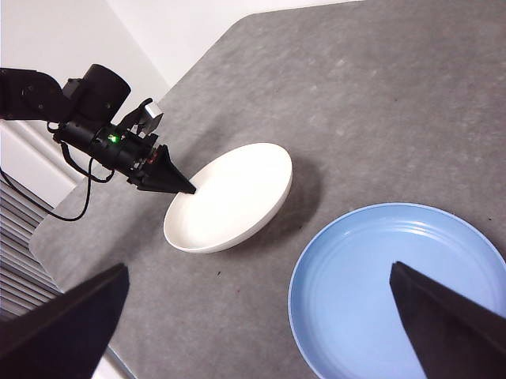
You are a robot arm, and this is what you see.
> How much more forward travel do the fingers need to be level with the blue plate at (350, 335)? Round it.
16cm.
> How far would my fingertips travel in a straight line to get to the white plate at (243, 187)? Round it.
39cm.
> The blue plate at (350, 335) is on the left or the right of the end effector?
Right.
> How far vertically does the blue plate at (350, 335) sit from the gripper's forward line, in the gripper's own frame? Round it.
Down 18cm.
